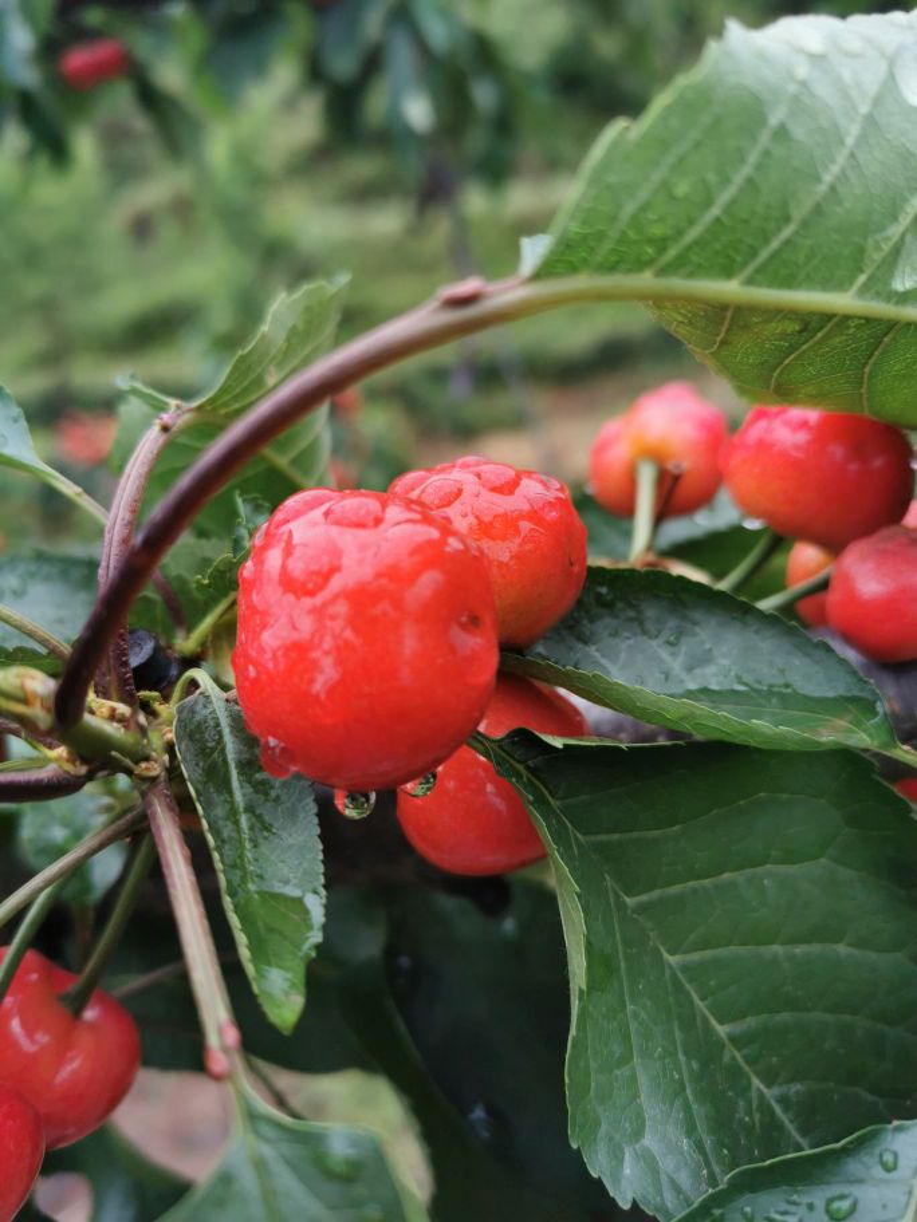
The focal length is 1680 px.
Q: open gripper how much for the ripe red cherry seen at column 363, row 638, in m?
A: 0.020 m.
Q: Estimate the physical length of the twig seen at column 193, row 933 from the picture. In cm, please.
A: 2.3 cm.
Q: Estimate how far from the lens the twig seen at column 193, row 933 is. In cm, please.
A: 12.8 cm.
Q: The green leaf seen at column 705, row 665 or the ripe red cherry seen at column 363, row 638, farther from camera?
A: The green leaf.
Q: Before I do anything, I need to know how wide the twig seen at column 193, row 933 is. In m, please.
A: 0.002 m.
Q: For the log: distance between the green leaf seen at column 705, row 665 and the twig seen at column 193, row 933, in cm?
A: 5.4 cm.
